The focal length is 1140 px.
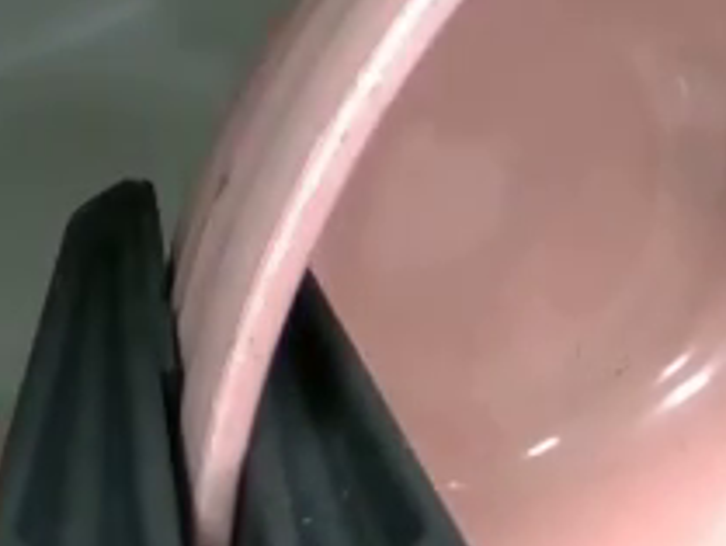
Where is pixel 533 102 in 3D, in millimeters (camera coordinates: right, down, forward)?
(20, -21, 151)

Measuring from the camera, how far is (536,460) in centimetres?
17.1

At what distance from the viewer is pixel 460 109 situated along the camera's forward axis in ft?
0.473

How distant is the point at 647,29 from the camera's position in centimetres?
15.5

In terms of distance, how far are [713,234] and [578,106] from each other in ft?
0.103

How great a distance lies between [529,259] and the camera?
6.37 inches

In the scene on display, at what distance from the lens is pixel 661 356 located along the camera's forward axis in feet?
0.579

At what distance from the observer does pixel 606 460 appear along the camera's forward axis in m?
0.174

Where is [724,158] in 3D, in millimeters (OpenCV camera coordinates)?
(47, -15, 171)

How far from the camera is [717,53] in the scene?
162mm

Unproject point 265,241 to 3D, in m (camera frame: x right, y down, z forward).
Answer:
(-0.007, -0.002, 0.084)

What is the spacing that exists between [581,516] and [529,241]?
0.041 meters

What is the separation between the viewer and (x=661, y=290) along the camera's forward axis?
0.571 ft

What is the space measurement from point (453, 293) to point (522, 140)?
0.070ft

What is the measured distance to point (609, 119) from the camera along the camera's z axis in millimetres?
160
